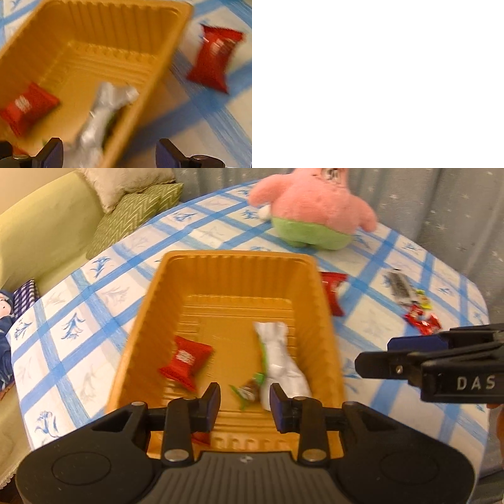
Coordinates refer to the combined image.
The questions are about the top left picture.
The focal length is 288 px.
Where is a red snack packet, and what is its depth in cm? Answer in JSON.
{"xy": [28, 108], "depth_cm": 31.9}
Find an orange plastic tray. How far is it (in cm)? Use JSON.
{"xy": [72, 10], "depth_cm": 36.7}
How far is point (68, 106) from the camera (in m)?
0.333
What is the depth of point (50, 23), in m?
0.383
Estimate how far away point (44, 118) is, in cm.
33.4
